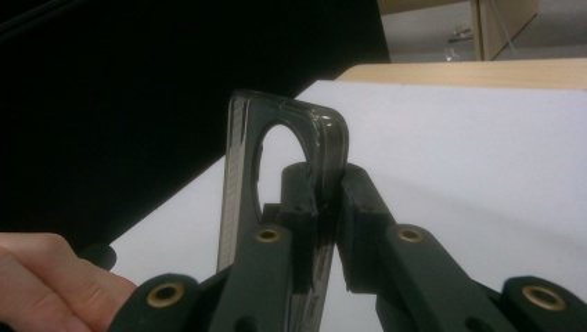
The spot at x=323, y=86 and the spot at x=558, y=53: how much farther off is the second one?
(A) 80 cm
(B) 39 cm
(A) 80 cm
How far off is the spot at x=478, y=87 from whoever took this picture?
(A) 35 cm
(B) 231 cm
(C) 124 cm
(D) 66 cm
(A) 35 cm
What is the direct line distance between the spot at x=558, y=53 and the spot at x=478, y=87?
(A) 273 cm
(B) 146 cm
(B) 146 cm
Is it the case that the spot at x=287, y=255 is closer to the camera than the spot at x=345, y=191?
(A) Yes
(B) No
(A) Yes
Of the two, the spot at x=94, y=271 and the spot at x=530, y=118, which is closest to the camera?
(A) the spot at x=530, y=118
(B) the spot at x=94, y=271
(B) the spot at x=94, y=271
